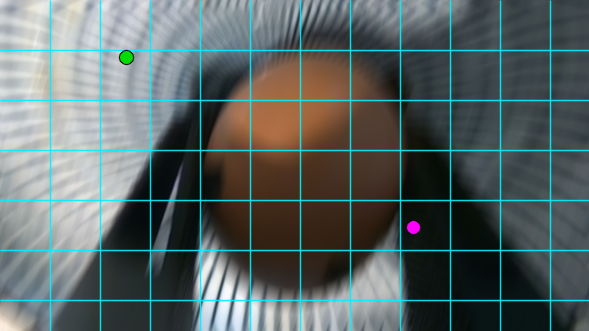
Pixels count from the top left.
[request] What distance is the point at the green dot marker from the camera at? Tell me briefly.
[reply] It's about 11.9 centimeters away.
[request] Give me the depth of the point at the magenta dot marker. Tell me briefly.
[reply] 9.7 centimeters from the camera.
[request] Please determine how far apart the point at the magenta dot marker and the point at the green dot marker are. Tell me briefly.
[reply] Around 7.9 centimeters.
